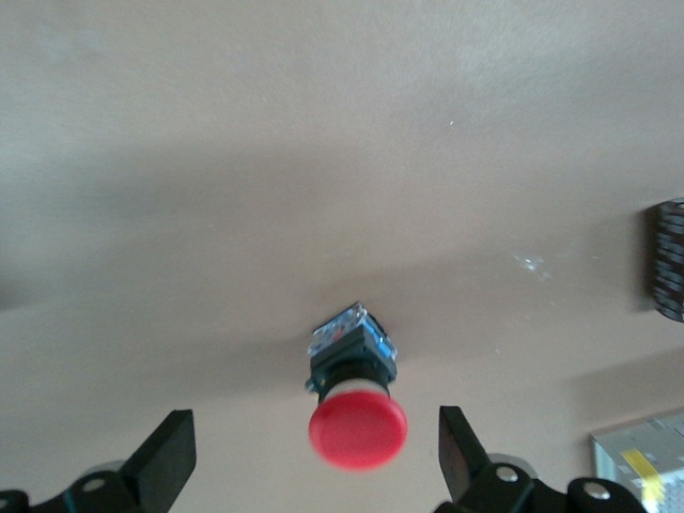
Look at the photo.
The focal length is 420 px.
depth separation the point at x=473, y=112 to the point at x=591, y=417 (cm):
6.9
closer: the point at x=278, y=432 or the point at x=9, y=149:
point at x=9, y=149
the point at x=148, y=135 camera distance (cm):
18.5
